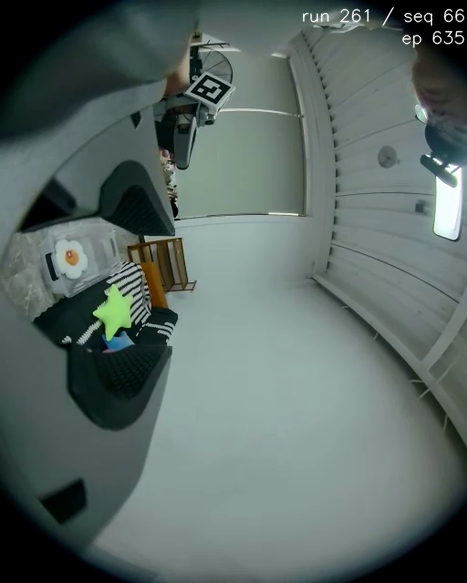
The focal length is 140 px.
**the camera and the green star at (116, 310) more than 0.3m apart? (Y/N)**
Y

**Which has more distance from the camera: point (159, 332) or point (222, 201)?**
point (222, 201)

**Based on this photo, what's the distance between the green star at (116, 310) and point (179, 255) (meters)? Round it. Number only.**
1.1

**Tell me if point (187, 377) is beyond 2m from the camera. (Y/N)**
N

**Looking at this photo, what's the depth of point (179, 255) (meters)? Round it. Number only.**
1.7

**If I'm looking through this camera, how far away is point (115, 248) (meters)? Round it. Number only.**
1.0

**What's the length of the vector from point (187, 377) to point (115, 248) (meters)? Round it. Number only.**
1.3

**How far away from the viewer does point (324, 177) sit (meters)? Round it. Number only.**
1.5

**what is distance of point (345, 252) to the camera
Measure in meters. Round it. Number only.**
1.7

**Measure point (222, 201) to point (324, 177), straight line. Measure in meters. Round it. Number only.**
1.6

